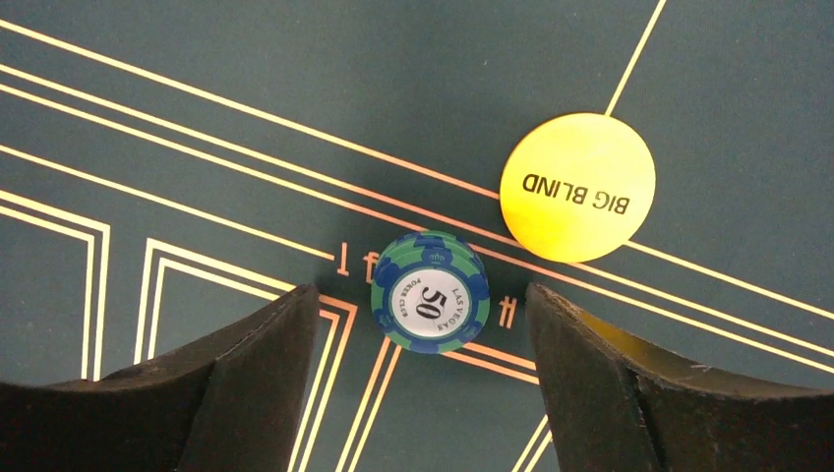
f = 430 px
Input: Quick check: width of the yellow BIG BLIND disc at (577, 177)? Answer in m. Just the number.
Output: 0.048
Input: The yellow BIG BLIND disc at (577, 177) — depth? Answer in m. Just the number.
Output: 0.132
